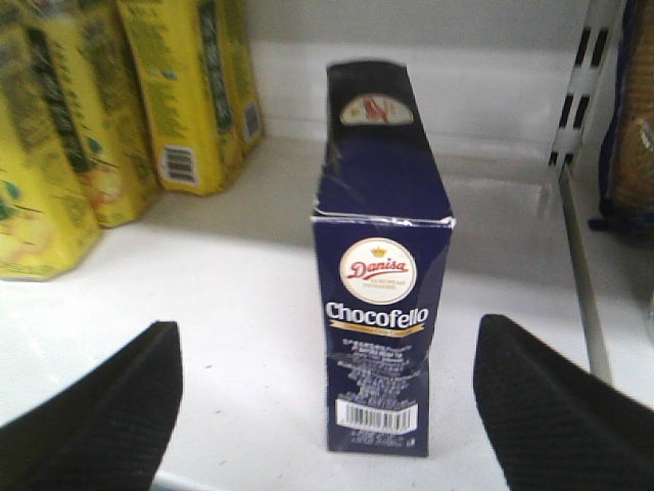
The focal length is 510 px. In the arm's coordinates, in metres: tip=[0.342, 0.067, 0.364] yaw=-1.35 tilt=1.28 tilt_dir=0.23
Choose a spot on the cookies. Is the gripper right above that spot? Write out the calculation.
Cookies: at (380, 308)
Going straight down, the gripper lands: below the image
Error right in the image ~ 0.016 m
Error up in the image ~ 0.039 m
Image right, in the arm's axes = (cos(yaw), sin(yaw)) = (cos(-1.35), sin(-1.35)) = (0.219, -0.976)
Image up, in the arm's axes = (-sin(yaw), cos(yaw)) = (0.976, 0.219)
Move = error right * image right + error up * image up = 0.016 * (0.219, -0.976) + 0.039 * (0.976, 0.219) = (0.042, -0.007) m
New position = tip + move = (0.342, 0.067) + (0.042, -0.007) = (0.384, 0.060) m
Distance to move = sqrt(0.042**2 + (-0.007)**2) = 0.043 m
Lined up (within 0.02 m)? 0.043 >= 0.02, so no
